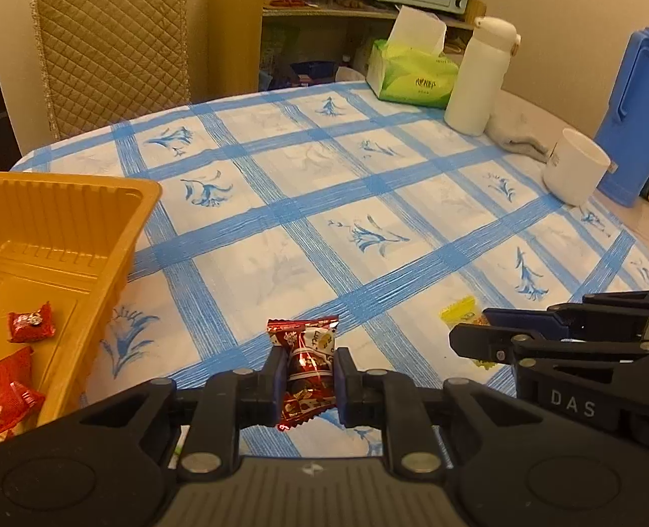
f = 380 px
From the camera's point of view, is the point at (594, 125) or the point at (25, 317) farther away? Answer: the point at (594, 125)
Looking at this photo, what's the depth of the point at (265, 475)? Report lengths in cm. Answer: around 5.7 centimeters
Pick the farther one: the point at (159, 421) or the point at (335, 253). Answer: the point at (335, 253)
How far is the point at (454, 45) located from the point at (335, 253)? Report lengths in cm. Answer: around 129.6 centimeters
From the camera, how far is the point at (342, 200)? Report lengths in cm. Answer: around 36.9 centimeters
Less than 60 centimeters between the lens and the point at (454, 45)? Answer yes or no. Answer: no
